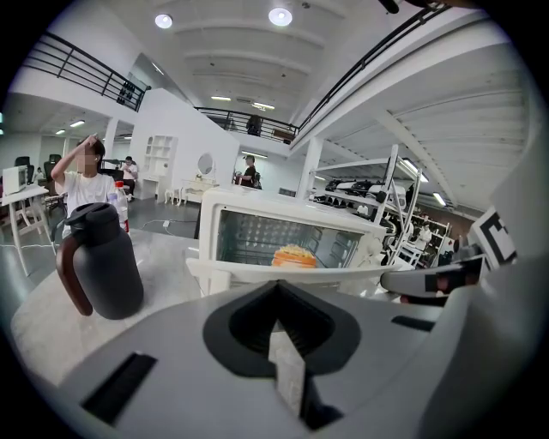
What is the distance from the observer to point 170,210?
2.552 meters

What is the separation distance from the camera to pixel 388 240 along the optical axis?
101.8 cm

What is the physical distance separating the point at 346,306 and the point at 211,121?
434.6 cm

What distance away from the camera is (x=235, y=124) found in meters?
4.316

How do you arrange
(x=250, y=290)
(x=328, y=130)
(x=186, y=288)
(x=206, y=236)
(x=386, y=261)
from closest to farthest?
(x=250, y=290) < (x=206, y=236) < (x=186, y=288) < (x=386, y=261) < (x=328, y=130)

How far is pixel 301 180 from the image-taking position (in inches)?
117.75

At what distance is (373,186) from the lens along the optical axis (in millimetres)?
1116

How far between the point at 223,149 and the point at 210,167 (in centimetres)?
62.2

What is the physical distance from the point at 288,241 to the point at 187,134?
410.6cm

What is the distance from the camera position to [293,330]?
77 mm

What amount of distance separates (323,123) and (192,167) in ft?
11.150

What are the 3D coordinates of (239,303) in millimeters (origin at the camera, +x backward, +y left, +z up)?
(-69, 21, -54)

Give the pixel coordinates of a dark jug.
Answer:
[101,267]

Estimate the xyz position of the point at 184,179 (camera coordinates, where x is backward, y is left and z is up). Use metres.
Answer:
(-2.991, 2.457, 1.016)

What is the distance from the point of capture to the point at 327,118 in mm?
2032

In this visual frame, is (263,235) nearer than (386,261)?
Yes

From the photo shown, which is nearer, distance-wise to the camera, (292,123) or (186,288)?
(186,288)

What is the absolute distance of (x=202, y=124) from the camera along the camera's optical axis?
9.275 ft
